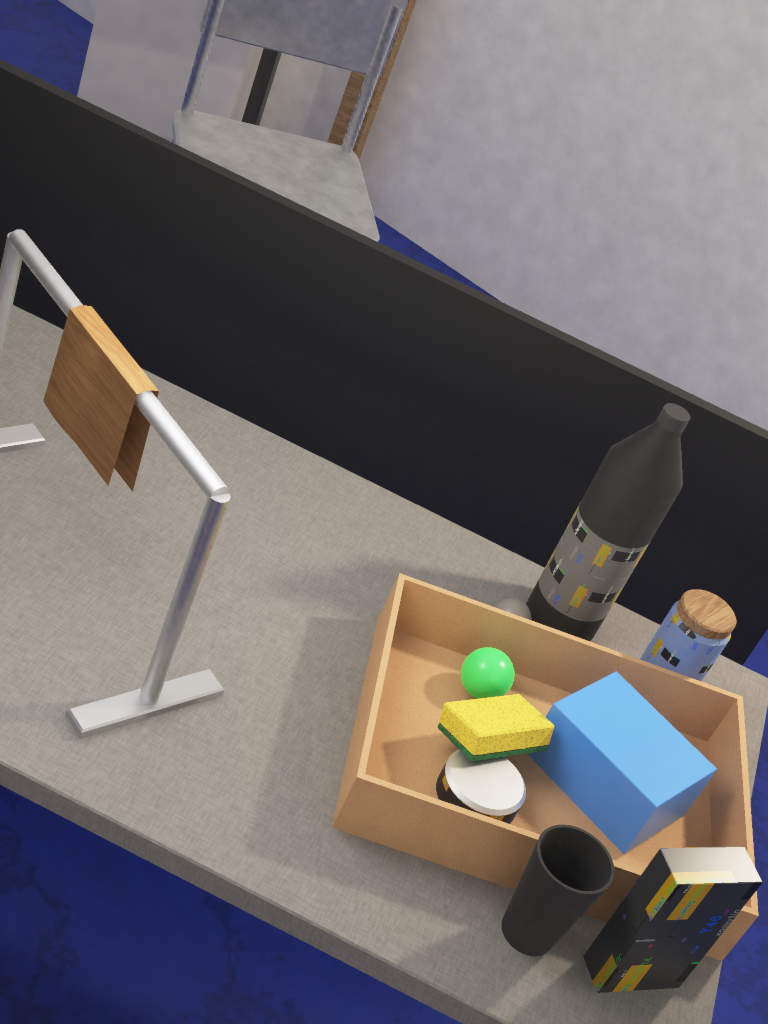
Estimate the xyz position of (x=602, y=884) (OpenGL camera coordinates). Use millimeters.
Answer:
(194, -332, -1367)

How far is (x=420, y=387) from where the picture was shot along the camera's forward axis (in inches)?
79.98

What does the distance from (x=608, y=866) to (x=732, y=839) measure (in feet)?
0.747

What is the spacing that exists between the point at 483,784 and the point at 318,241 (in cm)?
79.2

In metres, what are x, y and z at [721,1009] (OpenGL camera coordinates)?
(0.576, -0.849, -2.622)

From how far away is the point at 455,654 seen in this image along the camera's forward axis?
168.0 cm

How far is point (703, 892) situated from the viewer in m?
1.320

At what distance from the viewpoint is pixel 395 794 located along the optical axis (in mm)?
1405

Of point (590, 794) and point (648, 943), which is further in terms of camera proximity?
point (590, 794)

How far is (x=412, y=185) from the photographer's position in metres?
4.273

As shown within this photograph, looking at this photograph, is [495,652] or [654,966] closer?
[654,966]

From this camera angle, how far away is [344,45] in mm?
3403

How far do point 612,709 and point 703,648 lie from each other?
13.7 centimetres

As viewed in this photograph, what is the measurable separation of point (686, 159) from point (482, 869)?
271.6 centimetres

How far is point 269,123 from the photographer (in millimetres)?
4474

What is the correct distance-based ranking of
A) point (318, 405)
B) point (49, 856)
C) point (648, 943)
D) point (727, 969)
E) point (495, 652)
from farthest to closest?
point (727, 969) → point (49, 856) → point (318, 405) → point (495, 652) → point (648, 943)

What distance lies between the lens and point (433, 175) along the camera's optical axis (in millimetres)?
4222
